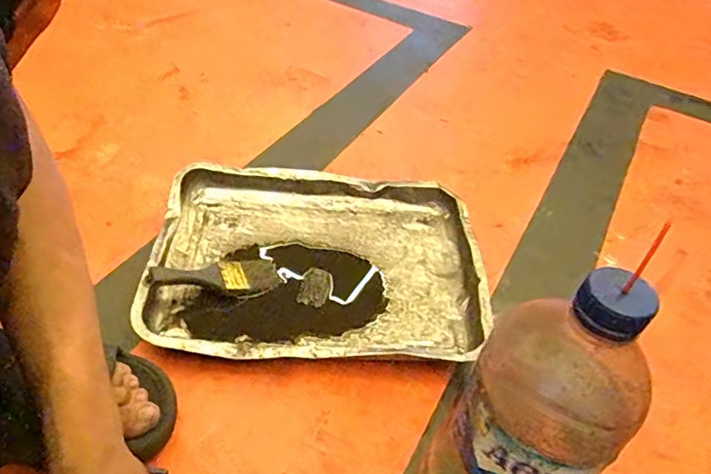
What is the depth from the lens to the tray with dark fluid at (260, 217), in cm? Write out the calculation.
Opposite edges: (136, 287), (492, 308)
True span across the line of sight: about 44.1 cm
Span in the image = sqrt((492 - 136)^2 + (308 - 287)^2) = 357 px
Focal length: about 530 px
Depth = focal length * true span / span in the image = 530 * 44.1 / 357 = 65.5 cm
